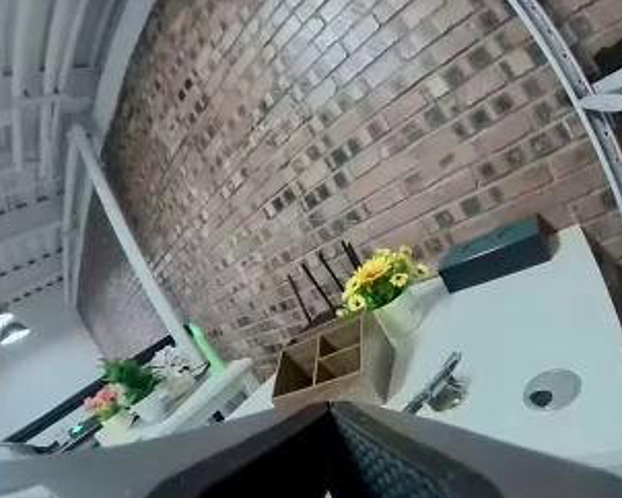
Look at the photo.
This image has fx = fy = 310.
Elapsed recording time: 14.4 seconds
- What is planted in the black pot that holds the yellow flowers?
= The pot is white, not black; it holds yellow flowers.
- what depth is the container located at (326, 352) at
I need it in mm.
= 556
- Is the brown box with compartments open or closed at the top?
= It is open.
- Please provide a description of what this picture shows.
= The picture shows a tilted, wide-angle view of white surfaces beside a brick wall, holding potted flowers, a divided brown box, a dark box and other items, with the gripper at the bottom edge.
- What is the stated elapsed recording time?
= 14.4 seconds
